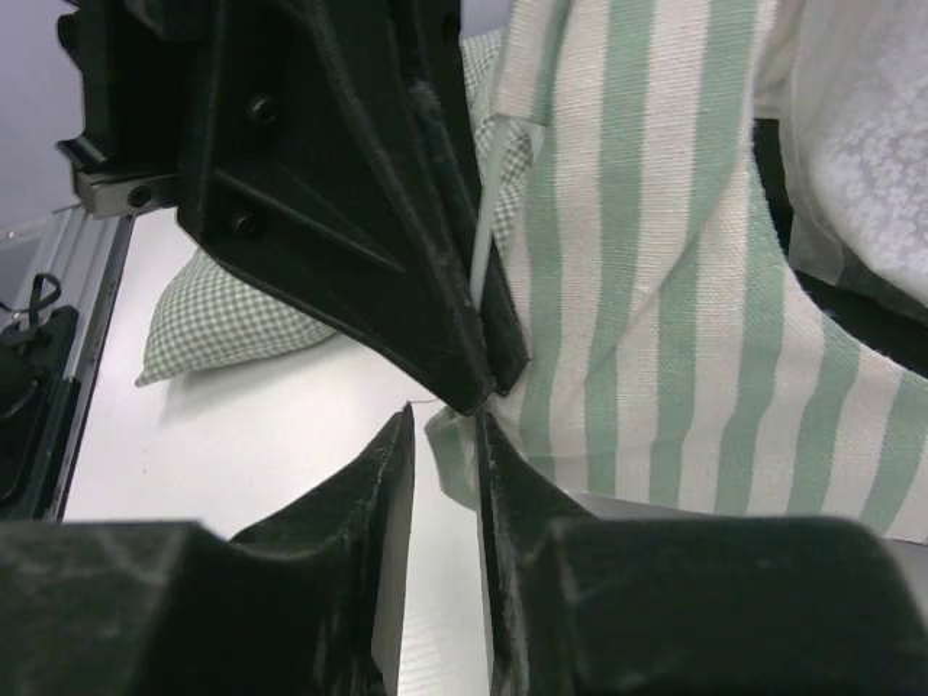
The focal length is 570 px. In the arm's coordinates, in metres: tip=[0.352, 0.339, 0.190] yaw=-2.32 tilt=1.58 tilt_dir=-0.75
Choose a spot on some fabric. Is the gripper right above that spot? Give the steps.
Fabric: pixel (688, 383)
Going straight down, the gripper lands at: (444, 426)
Offset right in the image: about 0.061 m
Offset up in the image: about 0.001 m
Image right, in the arm's axes = (cos(yaw), sin(yaw)) = (cos(-2.32), sin(-2.32)) = (-0.681, -0.732)
Image up, in the arm's axes = (-sin(yaw), cos(yaw)) = (0.732, -0.681)
Move = offset right * image right + offset up * image up = 0.061 * (-0.681, -0.732) + 0.001 * (0.732, -0.681) = (-0.041, -0.045) m
Target = tip + move = (0.352, 0.339) + (-0.041, -0.045) = (0.311, 0.294) m
Distance to move = sqrt((-0.041)^2 + (-0.045)^2) = 0.061 m
Lined up (within 0.02 m)? 0.061 >= 0.02, so no
